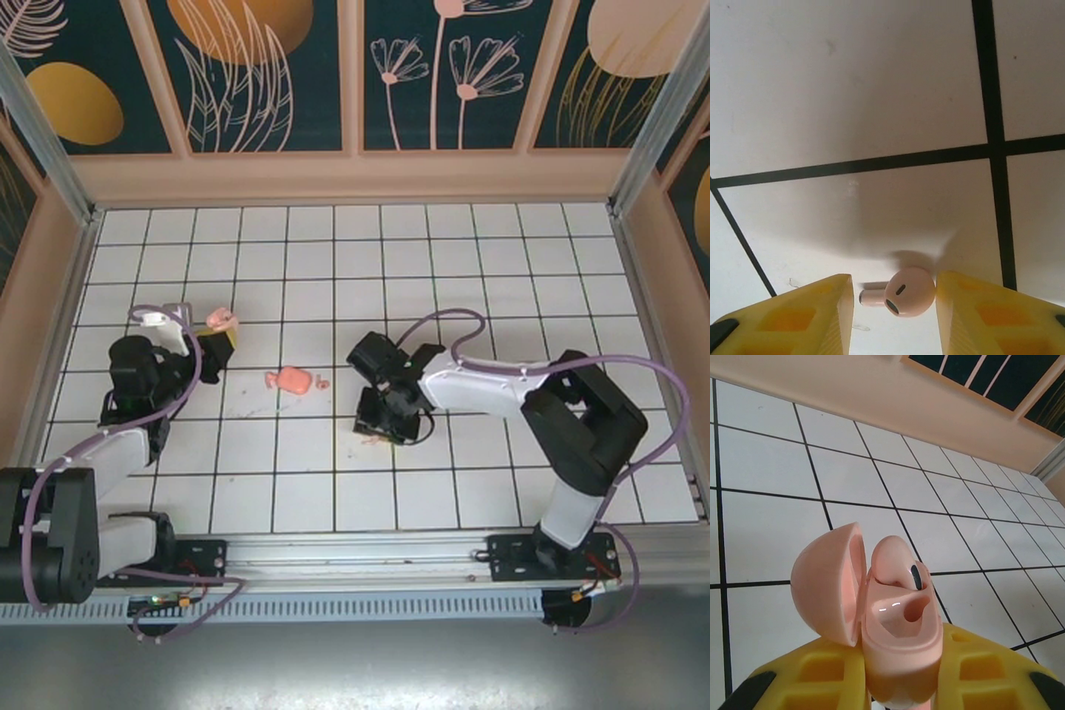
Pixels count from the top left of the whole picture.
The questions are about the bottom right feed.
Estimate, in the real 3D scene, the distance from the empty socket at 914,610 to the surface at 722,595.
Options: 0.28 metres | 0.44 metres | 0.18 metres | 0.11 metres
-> 0.18 metres
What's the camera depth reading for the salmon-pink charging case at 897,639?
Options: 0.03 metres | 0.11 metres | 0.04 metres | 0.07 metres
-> 0.07 metres
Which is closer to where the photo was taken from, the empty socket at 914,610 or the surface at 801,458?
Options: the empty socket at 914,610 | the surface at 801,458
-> the empty socket at 914,610
